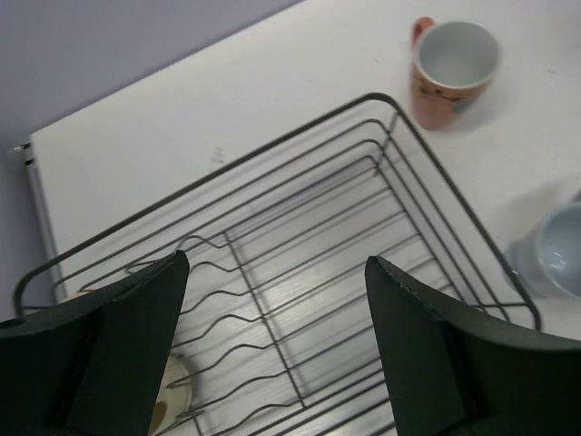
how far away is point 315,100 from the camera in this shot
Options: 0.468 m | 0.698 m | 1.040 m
0.468 m
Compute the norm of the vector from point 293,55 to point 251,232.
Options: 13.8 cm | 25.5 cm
25.5 cm
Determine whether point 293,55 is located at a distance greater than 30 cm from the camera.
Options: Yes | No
Yes
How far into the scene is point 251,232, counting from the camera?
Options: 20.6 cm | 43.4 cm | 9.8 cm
43.4 cm
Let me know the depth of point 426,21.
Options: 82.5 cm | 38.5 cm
38.5 cm
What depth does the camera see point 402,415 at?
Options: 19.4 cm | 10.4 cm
10.4 cm
